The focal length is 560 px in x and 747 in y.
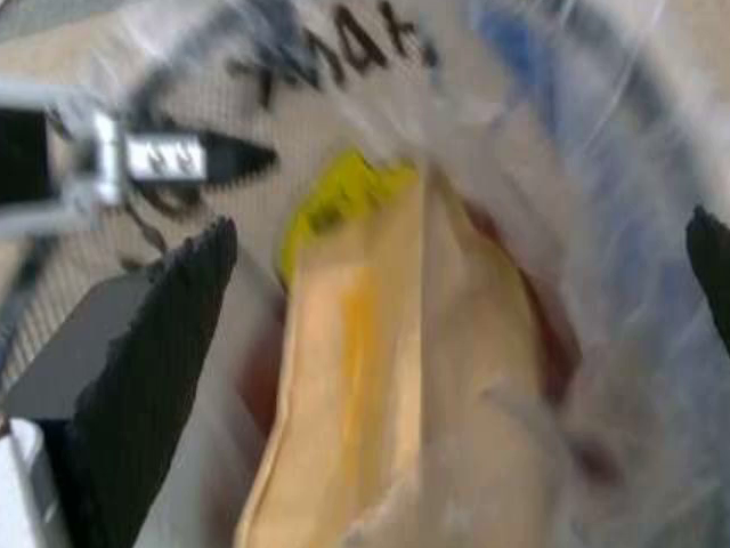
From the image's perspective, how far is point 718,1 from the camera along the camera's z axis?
0.84m

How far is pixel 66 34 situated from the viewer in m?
1.20

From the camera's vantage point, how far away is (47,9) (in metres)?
1.28

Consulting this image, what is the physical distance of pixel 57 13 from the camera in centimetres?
126.7
